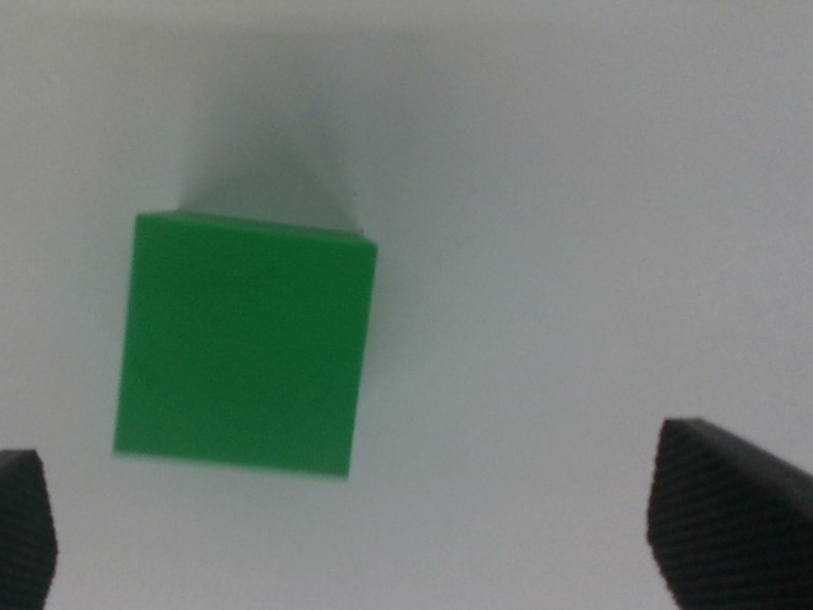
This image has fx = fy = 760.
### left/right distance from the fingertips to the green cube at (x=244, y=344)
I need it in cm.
left: 1.9

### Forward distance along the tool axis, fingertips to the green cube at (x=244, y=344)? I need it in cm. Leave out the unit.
4.3

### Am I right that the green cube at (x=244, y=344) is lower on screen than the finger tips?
no

